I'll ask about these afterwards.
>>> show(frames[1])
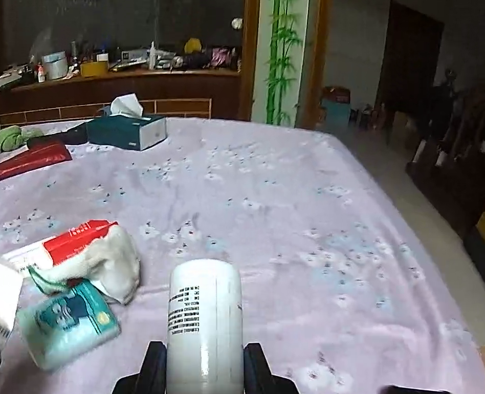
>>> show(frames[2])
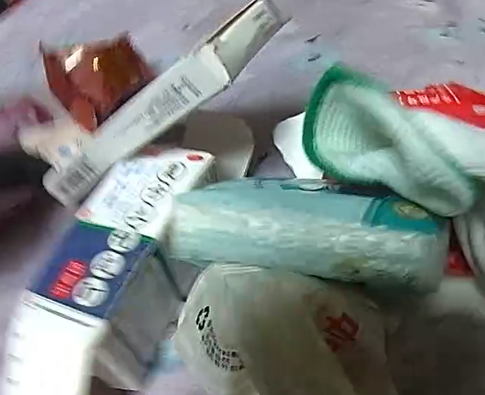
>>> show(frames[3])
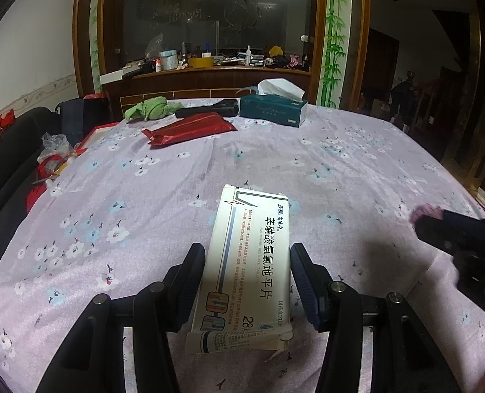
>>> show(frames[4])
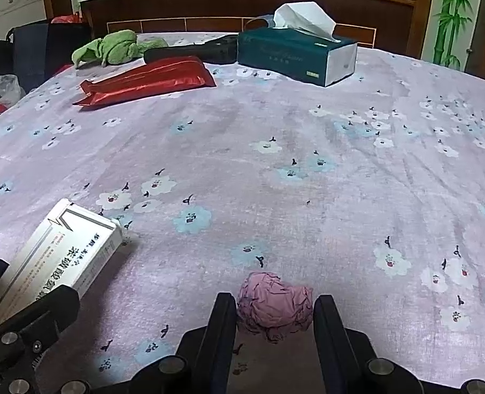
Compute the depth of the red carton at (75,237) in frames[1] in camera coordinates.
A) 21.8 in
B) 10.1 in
B
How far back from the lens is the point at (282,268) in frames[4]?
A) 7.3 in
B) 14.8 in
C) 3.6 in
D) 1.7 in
A
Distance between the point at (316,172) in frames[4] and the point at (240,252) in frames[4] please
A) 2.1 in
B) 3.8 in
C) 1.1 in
B
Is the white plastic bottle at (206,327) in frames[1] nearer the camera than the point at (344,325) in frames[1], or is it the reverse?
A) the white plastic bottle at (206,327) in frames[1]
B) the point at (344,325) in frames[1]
A
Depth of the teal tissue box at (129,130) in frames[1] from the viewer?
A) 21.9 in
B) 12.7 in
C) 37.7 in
A
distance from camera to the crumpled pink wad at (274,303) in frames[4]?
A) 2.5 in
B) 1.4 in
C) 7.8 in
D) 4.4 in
D
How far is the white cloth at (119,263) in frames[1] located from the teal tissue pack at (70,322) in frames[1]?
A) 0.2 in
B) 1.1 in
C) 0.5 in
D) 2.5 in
D
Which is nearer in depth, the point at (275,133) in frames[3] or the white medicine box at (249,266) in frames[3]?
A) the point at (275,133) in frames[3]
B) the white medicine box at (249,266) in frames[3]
B
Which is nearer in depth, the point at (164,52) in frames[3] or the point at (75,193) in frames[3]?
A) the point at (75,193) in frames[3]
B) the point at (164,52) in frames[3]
A
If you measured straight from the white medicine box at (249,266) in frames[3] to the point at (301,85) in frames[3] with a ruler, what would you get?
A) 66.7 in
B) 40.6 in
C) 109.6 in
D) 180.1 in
B
